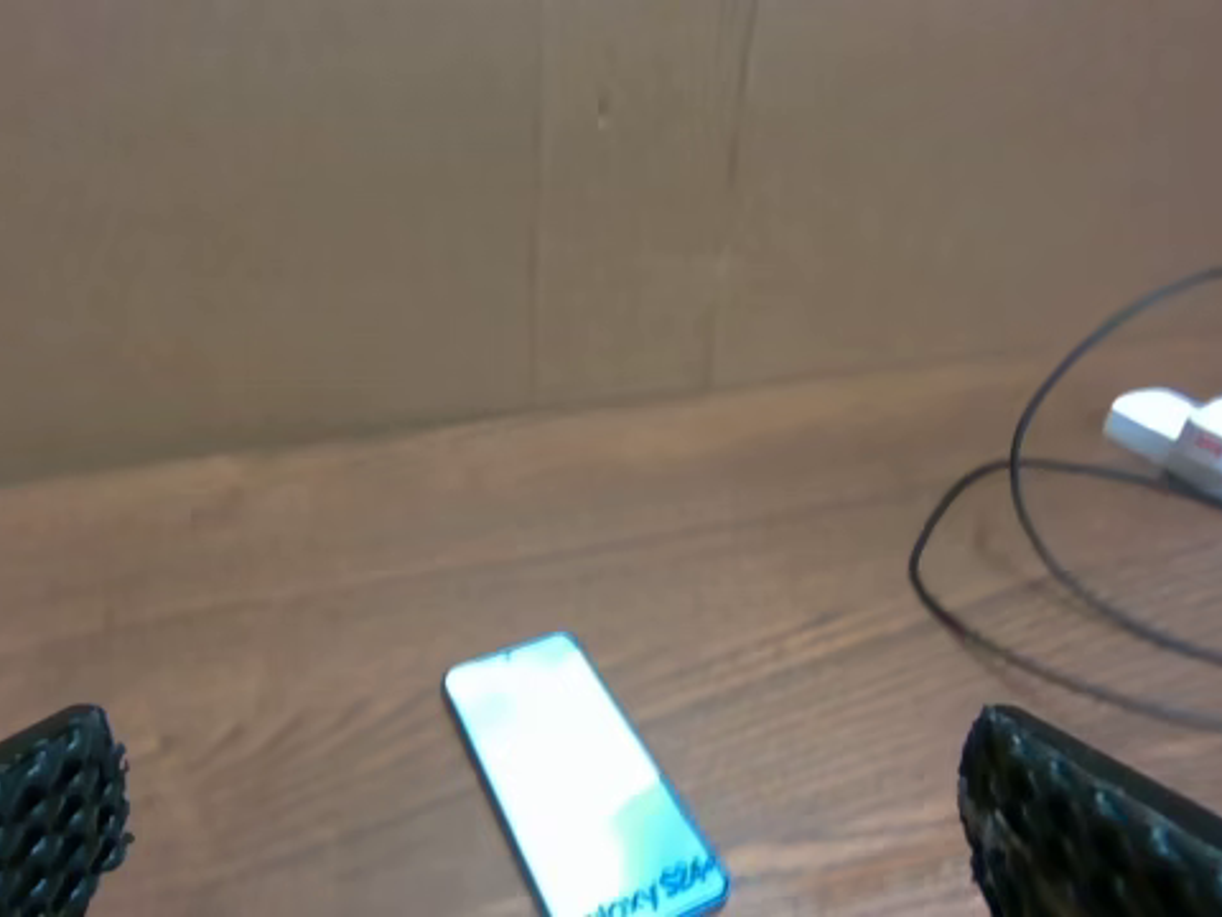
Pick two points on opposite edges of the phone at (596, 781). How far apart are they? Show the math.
Physical size ≈ 7.3 cm
Edges: (507, 826), (648, 756)
Size in the image = √((648 − 507)² + (826 − 756)²) = 157 px
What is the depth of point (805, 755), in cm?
39.5
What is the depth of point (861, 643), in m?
0.453
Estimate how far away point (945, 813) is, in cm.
36.9
